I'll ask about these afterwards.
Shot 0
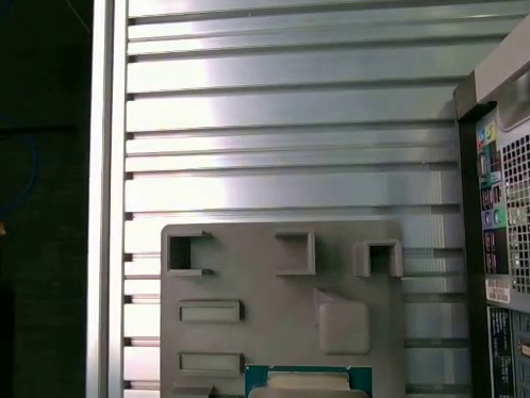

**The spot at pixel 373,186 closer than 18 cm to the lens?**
No

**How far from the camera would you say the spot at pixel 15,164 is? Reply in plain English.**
That's 136.1 cm.

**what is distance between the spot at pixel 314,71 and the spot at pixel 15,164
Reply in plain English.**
Roughly 128.5 cm in a straight line.

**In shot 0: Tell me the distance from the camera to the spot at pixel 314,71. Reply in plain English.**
It's 42.1 cm away.

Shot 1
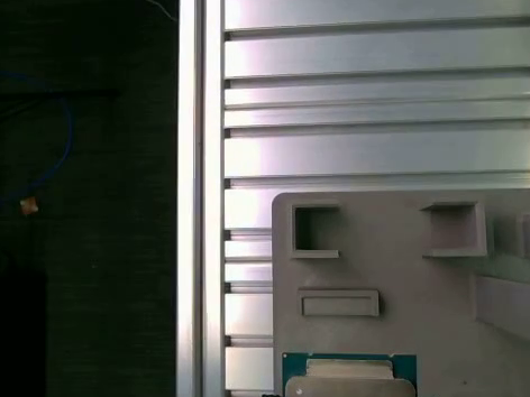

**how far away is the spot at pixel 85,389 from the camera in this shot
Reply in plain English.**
That's 128.4 cm.

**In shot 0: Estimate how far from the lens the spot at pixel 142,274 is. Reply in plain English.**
I'd estimate 40.2 cm.

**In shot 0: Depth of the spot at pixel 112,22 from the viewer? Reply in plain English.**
Its depth is about 45.6 cm.

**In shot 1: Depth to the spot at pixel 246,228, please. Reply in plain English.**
Around 36.0 cm.

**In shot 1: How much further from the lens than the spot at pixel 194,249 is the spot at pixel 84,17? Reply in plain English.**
Just about 103.1 cm.

